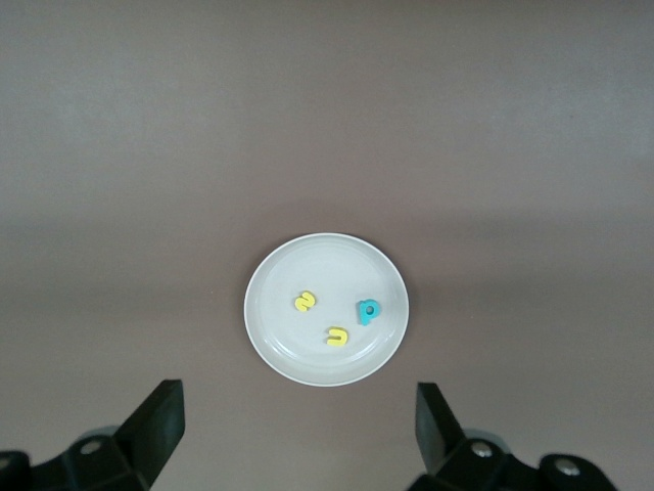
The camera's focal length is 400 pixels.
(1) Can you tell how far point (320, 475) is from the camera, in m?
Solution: Approx. 0.559 m.
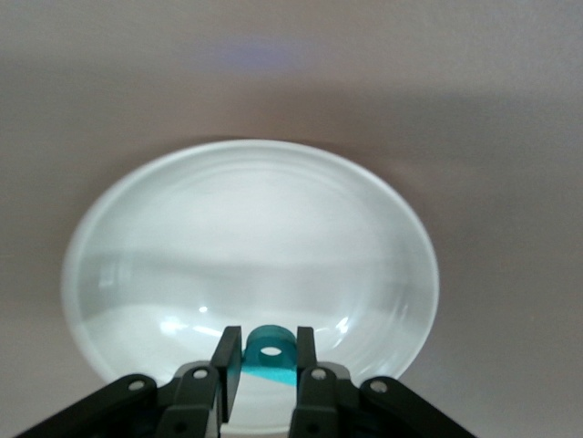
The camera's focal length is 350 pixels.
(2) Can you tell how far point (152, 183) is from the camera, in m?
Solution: Approx. 0.167 m.
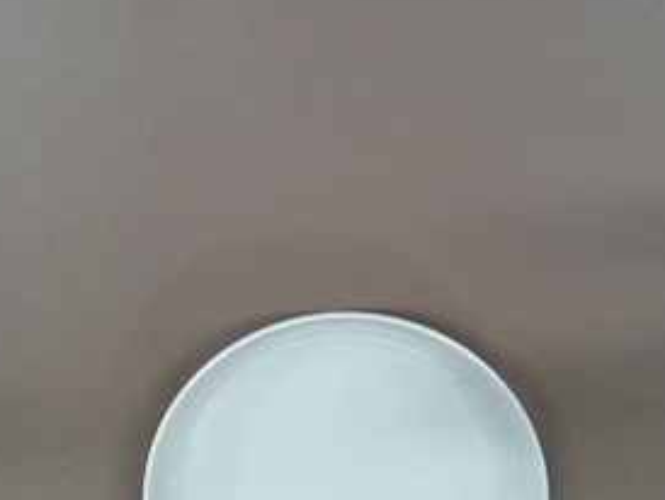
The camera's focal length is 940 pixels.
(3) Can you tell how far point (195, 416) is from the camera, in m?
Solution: Approx. 0.464 m.
